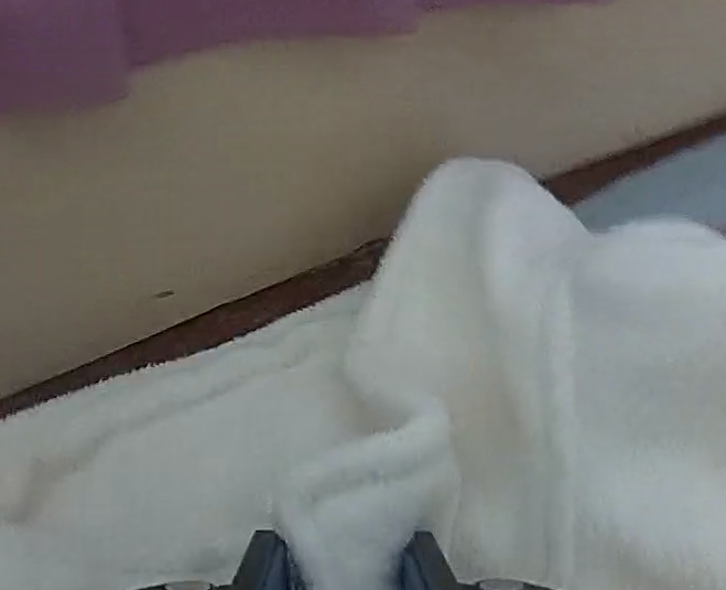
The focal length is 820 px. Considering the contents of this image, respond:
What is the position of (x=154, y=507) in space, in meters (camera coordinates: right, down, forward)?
(-0.046, 0.046, 0.173)

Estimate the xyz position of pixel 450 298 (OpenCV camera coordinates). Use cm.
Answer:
(2.0, 0.1, 19.3)

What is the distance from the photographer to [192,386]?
0.641 feet

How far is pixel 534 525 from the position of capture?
160 mm

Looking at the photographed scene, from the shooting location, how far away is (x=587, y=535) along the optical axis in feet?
0.523

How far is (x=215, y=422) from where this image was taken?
188 mm

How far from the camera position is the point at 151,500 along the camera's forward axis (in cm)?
17.5

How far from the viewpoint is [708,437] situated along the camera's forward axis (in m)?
0.165

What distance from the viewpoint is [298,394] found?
0.635 feet

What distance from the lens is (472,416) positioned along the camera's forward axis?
17.8 centimetres

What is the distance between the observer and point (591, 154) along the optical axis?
29.1cm

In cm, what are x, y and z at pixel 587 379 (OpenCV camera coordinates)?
(4.8, 1.8, 17.2)
